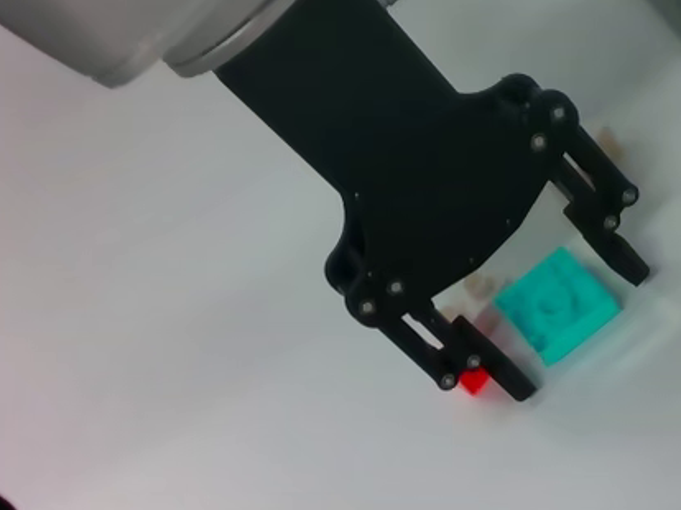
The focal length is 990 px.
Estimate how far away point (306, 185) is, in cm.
44.1
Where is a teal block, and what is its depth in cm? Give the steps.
Location: (556, 305)
Endpoints: (521, 335), (591, 275)
Size in the image = √((591 - 521)² + (335 - 275)²) = 92 px
True size ≈ 3.1 cm
Distance from the camera = focal length × true size / size in the image = 990 × 3.1 / 92 = 33.4 cm
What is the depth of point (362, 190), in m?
0.27
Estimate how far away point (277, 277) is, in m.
0.41
